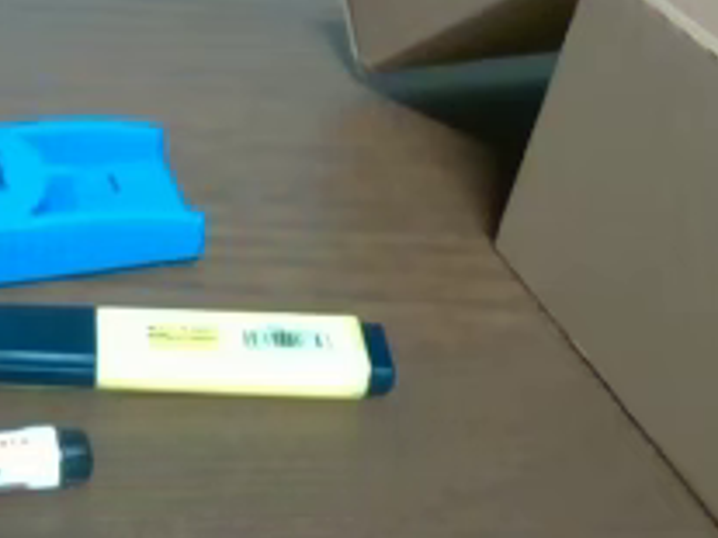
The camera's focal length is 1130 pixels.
Query: What is the depth value of point x=383, y=19? Round it. Write numbers in words.
Result: Forty-three centimetres
Query: Estimate the distance between the camera and point x=112, y=348. Round it. Write numbers in words.
Result: Thirty centimetres
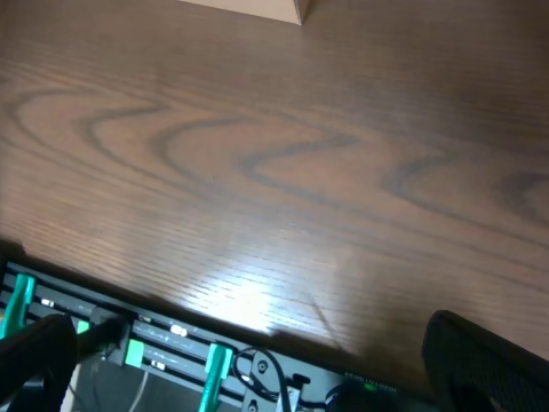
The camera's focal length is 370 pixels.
Query: What is the depth value of the table at pixel x=225, y=136? Round it. Write numbers in words.
Result: Thirty-seven centimetres
Query: Estimate the distance between the camera and point x=191, y=224. Round it. Write numbers in words.
Result: Thirty-eight centimetres
